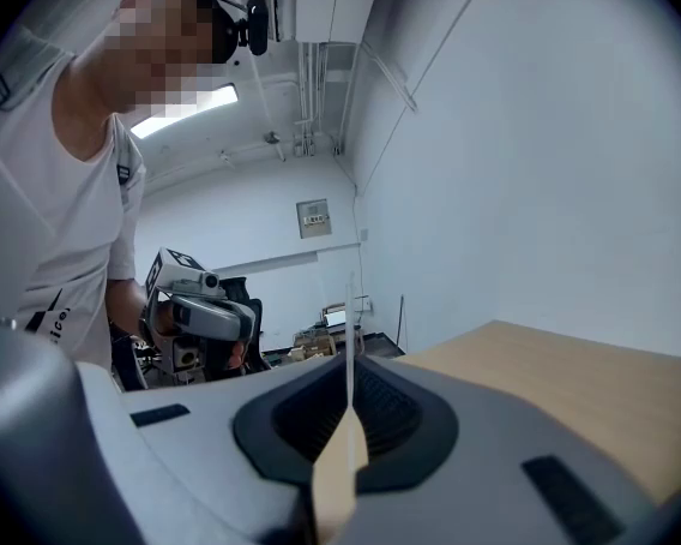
**Question:** distance camera the surface at <493, 163>
**Answer:** roughly 0.496 meters

**Question:** I want to know how far the surface at <445, 179> is from the camera.
**Answer:** roughly 0.788 meters

**Question:** Where along the depth axis is the surface at <377, 316>, counting from the camera?
**Answer:** roughly 2.465 meters

